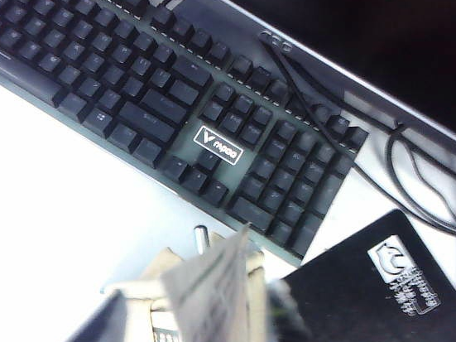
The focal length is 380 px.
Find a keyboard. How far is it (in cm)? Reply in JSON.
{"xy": [122, 69], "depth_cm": 32.5}
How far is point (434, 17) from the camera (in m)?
0.18
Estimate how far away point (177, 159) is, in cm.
31.5
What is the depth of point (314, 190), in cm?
32.4
